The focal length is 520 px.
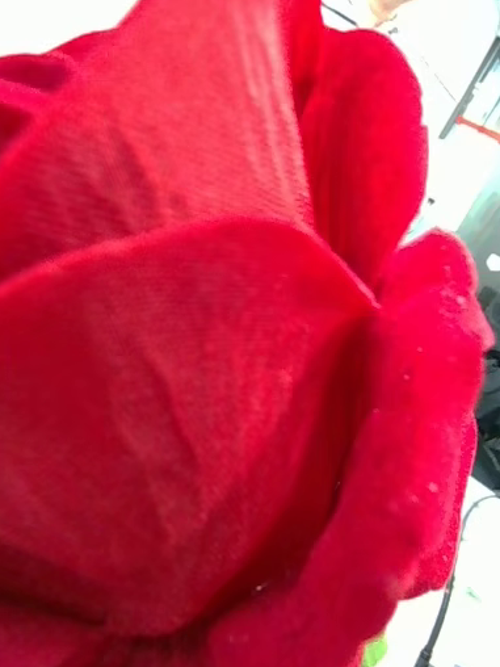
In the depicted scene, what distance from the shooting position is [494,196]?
15.728 ft

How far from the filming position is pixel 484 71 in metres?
4.71

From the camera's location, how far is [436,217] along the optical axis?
10.501 feet

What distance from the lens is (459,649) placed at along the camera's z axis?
56.4 cm

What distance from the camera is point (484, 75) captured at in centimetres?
471.3
